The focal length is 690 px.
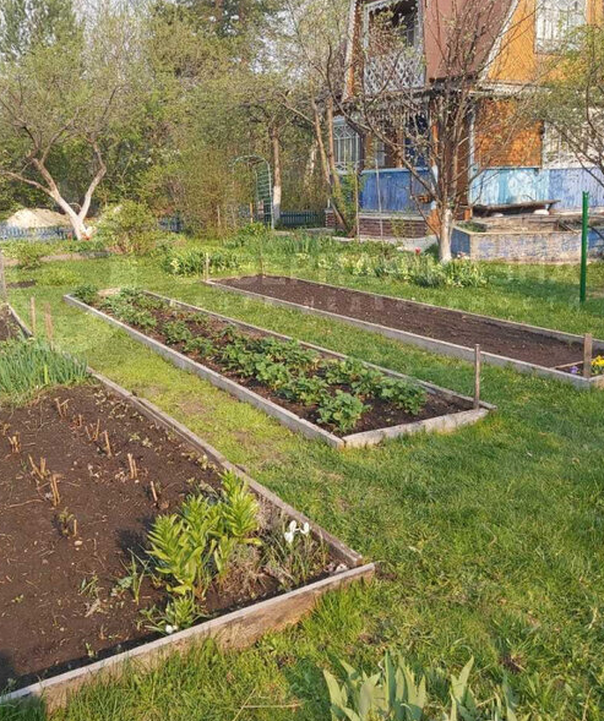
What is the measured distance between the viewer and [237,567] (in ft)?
11.0

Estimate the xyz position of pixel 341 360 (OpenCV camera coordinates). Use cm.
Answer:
(37, 0, 667)

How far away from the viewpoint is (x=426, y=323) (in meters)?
8.45

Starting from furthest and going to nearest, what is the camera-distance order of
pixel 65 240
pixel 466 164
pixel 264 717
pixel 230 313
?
pixel 65 240
pixel 466 164
pixel 230 313
pixel 264 717

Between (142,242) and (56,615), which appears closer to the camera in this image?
(56,615)

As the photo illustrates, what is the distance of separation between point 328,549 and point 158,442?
185 cm

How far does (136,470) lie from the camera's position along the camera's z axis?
4.34 m

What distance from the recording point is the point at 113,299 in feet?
32.8

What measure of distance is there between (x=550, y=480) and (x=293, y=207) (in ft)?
72.0

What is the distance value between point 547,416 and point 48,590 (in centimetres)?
385

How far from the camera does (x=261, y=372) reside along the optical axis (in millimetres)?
6090

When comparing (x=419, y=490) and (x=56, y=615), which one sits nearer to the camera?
(x=56, y=615)

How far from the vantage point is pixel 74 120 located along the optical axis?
64.7ft

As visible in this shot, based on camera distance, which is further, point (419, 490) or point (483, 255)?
point (483, 255)

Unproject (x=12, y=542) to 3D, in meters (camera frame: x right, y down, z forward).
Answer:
(-1.49, 0.94, 3.54)

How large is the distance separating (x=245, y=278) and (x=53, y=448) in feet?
26.8

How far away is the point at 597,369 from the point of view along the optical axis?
6296mm

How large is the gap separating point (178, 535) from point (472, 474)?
2018 millimetres

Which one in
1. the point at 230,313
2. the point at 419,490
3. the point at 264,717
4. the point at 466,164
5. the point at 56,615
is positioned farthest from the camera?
the point at 466,164

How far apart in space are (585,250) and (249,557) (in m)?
7.60

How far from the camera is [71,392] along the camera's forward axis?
5957 millimetres

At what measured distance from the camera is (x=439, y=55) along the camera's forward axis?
54.9 feet

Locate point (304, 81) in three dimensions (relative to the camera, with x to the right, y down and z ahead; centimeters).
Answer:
(6, -772, 1923)
